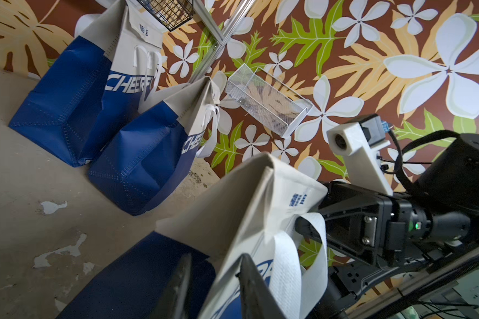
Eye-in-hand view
Prompt: State the up/down offset of the bag near (82,102) from the gripper's pointing line in the gripper frame.
a. up 2.9 cm
b. down 2.9 cm
Response: a.

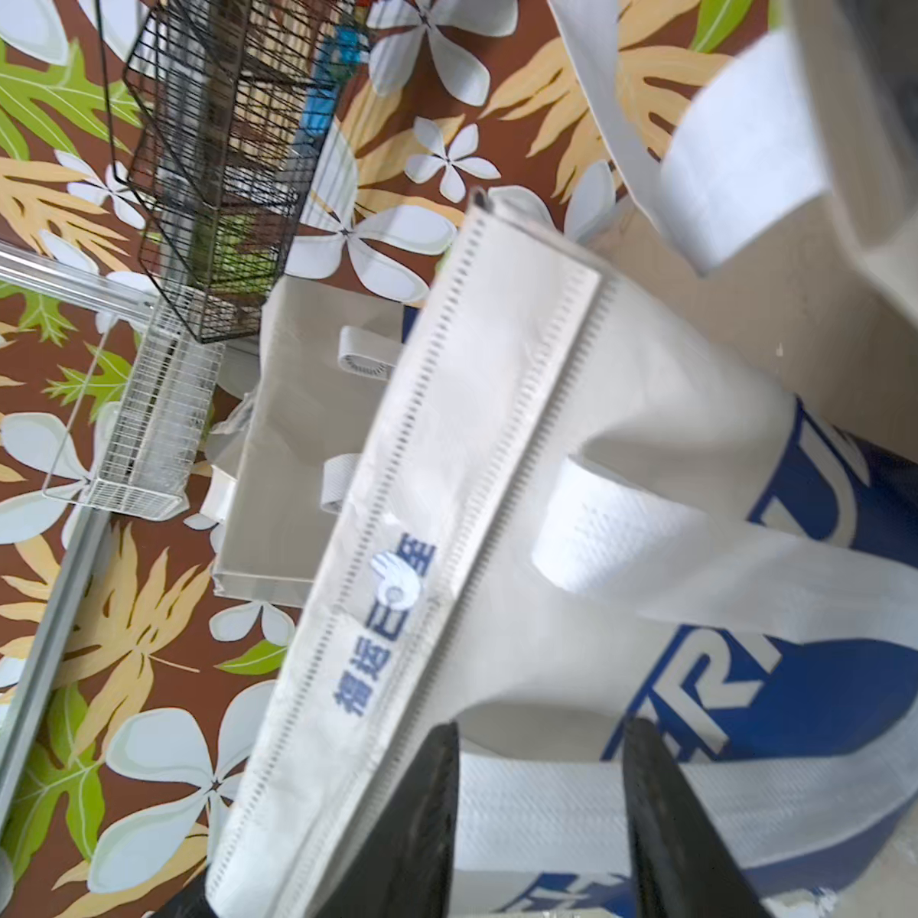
Prompt: State the up/down offset of the blue-and-white takeout bag near (607,511) from the gripper's pointing line in the gripper frame.
a. down 2.9 cm
b. up 2.9 cm
Response: b.

